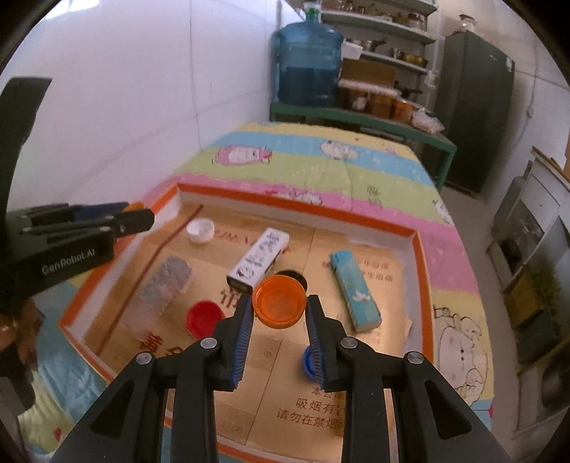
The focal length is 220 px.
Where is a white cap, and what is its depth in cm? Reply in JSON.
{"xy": [200, 230], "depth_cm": 22.3}
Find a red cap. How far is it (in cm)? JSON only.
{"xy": [203, 317], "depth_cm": 15.7}
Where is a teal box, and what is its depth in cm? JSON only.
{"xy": [355, 290], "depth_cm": 17.3}
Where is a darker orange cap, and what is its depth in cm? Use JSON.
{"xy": [279, 301], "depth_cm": 12.2}
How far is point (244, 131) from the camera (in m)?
0.523
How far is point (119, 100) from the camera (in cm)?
19.7
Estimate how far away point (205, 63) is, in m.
0.336
